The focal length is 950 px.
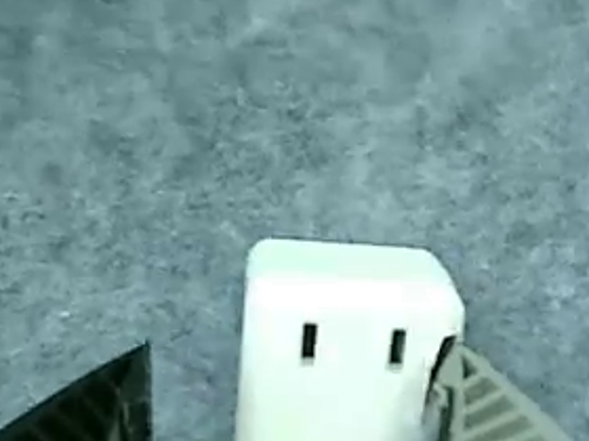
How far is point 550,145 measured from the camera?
0.474ft

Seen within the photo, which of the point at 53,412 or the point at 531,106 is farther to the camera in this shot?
the point at 531,106

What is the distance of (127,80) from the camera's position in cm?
13.7

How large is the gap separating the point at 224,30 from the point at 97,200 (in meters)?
0.032

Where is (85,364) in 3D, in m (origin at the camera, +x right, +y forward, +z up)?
(-0.034, 0.149, -0.023)

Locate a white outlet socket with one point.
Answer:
[341,412]

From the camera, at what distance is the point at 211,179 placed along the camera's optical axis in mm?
142

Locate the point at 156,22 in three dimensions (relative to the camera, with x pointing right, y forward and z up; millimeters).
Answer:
(-20, 135, 28)

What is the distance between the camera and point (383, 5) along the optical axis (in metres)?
0.136

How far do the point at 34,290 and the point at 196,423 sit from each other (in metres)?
0.034

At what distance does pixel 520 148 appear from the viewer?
0.473 feet

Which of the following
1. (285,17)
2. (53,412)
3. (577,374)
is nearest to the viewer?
(53,412)

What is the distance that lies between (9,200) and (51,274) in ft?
0.043

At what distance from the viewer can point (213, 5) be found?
13.5 centimetres

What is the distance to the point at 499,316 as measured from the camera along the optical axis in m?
0.152

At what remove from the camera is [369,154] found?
0.468ft

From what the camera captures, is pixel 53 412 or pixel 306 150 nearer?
pixel 53 412
